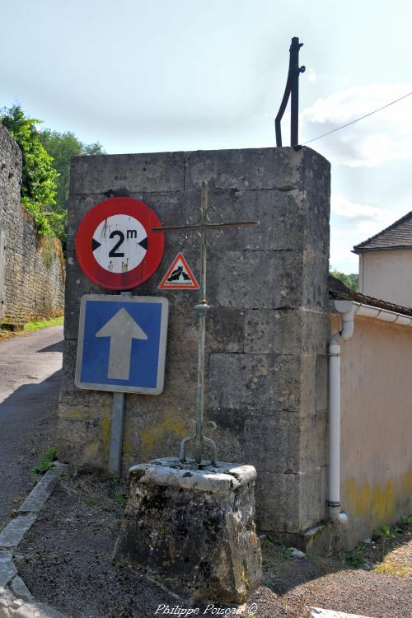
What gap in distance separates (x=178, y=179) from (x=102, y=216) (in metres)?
0.74

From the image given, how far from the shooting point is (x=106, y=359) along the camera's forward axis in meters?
5.27

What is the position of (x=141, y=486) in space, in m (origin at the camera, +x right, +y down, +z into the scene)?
(-0.39, 1.07, 3.73)

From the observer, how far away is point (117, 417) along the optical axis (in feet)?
17.2

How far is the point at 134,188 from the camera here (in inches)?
213

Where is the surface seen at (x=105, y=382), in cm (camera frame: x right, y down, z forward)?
(-85, 63, 527)

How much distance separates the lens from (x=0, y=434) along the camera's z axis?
6977 millimetres

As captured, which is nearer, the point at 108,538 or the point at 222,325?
the point at 108,538

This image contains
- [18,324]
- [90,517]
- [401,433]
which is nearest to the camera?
[90,517]

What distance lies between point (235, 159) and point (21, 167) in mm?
15254

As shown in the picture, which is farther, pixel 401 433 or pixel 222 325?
pixel 401 433

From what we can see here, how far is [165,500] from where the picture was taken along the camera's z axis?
366 cm

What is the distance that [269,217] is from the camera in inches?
200

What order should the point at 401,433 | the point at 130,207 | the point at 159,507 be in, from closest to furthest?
the point at 159,507
the point at 130,207
the point at 401,433

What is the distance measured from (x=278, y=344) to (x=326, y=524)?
5.43 ft

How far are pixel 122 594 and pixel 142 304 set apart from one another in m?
2.43

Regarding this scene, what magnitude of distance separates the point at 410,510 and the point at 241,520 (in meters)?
5.75

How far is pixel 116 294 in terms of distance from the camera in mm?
5375

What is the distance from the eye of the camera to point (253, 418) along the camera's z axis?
16.3 ft

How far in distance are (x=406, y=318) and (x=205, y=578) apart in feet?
15.5

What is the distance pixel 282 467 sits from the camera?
4.89 meters

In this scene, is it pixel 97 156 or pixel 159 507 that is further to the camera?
pixel 97 156

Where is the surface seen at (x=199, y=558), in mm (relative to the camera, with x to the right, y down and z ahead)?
(-35, 1401, 3480)
